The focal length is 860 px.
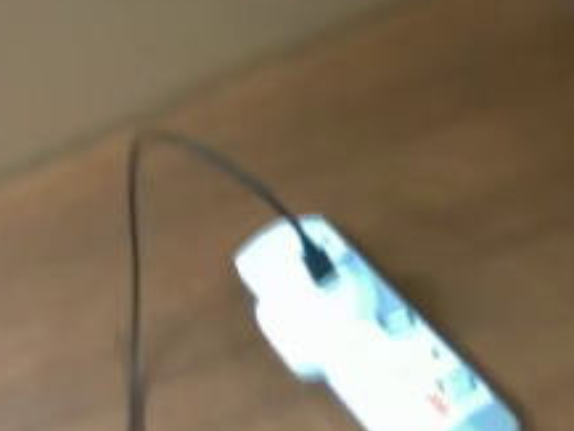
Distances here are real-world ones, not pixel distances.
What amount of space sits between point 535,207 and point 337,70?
0.658ft

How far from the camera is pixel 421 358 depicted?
0.488 metres

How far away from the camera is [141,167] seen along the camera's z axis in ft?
2.174

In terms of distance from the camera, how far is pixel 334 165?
0.619 m

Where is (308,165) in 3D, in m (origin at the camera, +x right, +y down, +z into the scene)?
(0.015, -0.036, 0.625)

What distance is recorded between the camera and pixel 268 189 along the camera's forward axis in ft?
2.034

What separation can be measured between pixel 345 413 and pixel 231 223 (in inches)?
6.72

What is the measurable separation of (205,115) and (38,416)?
10.39 inches

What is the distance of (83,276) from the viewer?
0.614 metres

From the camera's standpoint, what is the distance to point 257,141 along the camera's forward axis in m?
0.651

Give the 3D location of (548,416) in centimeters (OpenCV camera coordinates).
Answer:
(14.5, 11.2, 47.5)

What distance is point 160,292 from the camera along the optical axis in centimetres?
58.9

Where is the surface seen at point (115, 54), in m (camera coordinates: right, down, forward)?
(-0.129, -0.121, 0.647)

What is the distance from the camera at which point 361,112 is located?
0.642m

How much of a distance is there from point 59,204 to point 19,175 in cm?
5.5

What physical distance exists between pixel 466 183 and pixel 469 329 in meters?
0.111

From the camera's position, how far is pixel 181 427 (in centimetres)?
52.4
